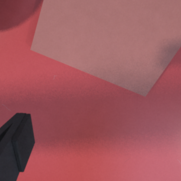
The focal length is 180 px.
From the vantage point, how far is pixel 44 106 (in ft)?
0.603

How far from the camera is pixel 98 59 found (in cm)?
15.3

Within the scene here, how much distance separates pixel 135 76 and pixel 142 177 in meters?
0.147

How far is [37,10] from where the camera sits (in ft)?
0.457

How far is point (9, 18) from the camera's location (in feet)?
0.468

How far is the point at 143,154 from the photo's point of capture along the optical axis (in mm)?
214

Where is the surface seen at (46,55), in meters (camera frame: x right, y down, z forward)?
(-0.036, -0.029, 0.153)

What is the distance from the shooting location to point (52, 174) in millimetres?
239

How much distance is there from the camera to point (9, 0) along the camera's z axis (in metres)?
0.136

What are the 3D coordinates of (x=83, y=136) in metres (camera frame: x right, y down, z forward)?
(-0.008, 0.051, 0.203)

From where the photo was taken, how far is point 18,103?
0.600 feet

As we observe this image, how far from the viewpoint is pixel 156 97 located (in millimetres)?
175

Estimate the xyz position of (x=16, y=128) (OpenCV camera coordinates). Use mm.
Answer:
(-30, 15, 73)
